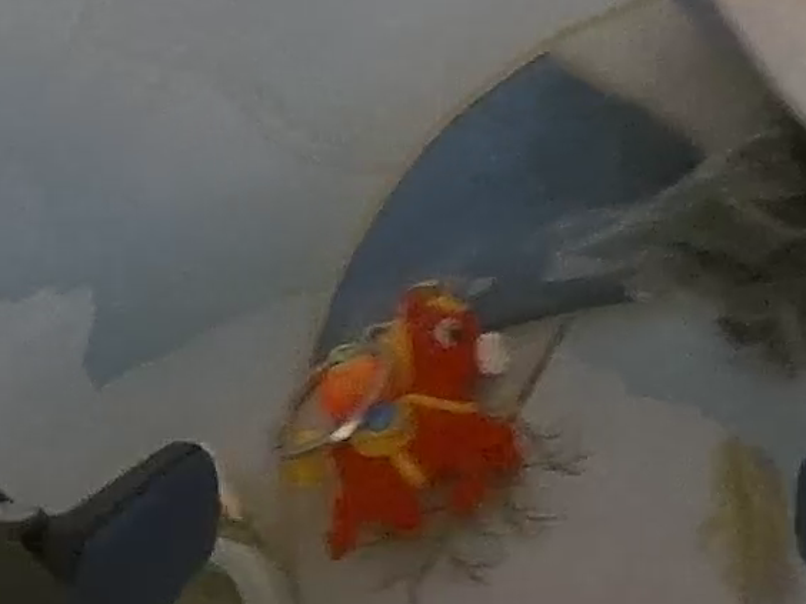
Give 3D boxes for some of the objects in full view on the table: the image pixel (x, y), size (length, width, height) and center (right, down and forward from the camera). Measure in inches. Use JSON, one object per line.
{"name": "red toy horse", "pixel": [406, 396], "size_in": [1.8, 1.6, 0.6], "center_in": [0.0, 0.9, 8.2]}

